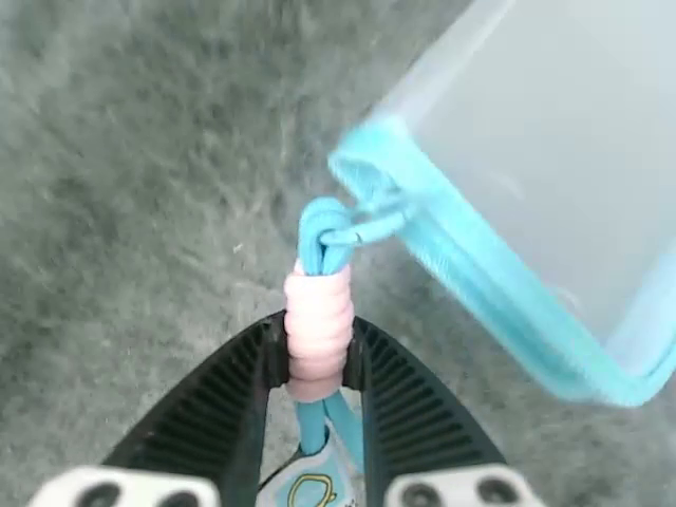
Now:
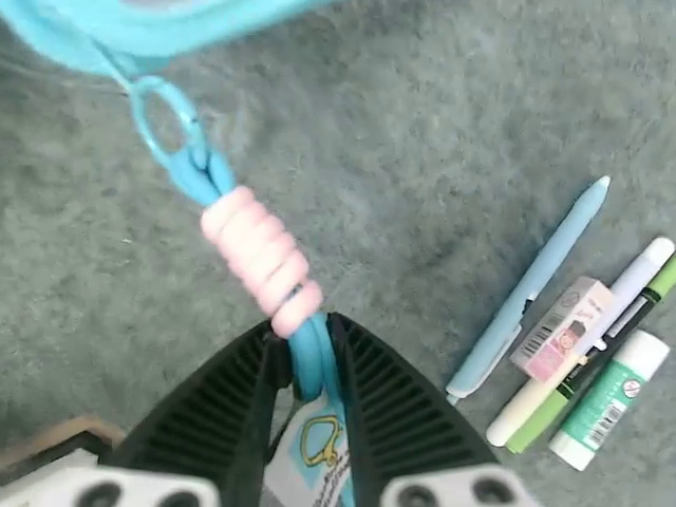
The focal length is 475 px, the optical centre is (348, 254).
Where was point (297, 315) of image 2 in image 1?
moved
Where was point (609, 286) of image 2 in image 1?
out of view
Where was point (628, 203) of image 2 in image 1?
out of view
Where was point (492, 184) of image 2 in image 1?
[642, 442]
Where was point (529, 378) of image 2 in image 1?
out of view
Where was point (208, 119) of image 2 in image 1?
hidden
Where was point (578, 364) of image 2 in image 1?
out of view
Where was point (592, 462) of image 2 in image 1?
out of view
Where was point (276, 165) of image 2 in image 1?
hidden
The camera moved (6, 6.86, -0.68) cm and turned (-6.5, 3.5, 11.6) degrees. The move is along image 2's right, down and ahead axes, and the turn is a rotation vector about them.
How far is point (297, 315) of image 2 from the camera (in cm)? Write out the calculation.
Match in image 1: it moved, so can't triangulate
Depth ≈ 12.0 cm
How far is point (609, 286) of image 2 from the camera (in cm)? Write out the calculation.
Match in image 1: out of view, so can't triangulate
Depth ≈ 26.2 cm
